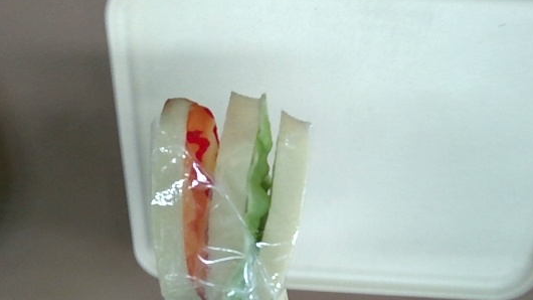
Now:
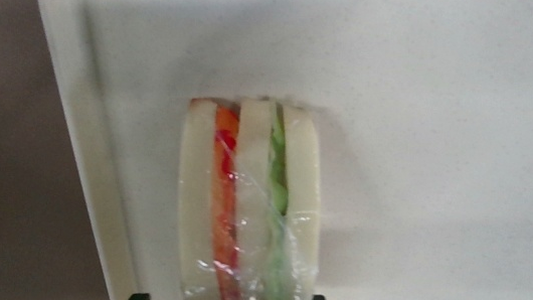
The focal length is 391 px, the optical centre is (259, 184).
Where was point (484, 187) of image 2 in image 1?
[330, 121]
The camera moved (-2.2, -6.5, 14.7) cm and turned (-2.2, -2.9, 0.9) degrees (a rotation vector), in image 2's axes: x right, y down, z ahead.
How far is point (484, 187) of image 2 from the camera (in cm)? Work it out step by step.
Match in image 1: (330, 121)
Lens distortion: small
Without the rotation = (330, 121) rotated by (2.2, 2.9, -0.9) degrees = (350, 103)
Parallax in x = 350 - 484 = -134 px
Pixels from centre = 350 - 259 = 91 px
Depth = (focal length * move right - pixels from centre * move ahead) / parallax = (391 * (-2.2) - 91 * 14.7) / (-134) = (-860.2 - 1337.7) / (-134) = -2197.9 / (-134) = 16.4 cm
